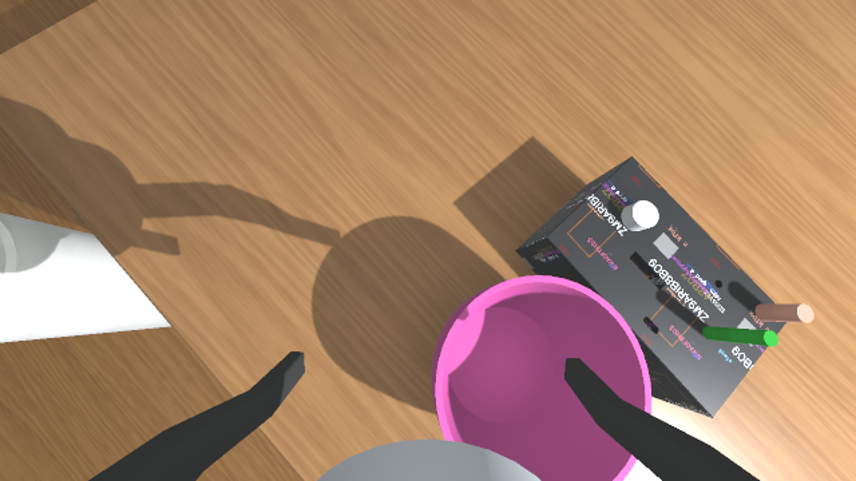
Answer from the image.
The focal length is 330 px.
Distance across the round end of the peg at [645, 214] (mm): 17
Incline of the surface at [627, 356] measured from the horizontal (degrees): 89
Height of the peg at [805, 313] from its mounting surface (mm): 22
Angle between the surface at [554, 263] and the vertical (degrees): 0
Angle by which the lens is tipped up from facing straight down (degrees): 12
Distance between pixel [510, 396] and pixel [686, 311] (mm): 125
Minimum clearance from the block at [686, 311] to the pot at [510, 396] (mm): 11
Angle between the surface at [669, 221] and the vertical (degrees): 90
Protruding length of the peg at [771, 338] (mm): 35
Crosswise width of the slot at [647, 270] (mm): 7
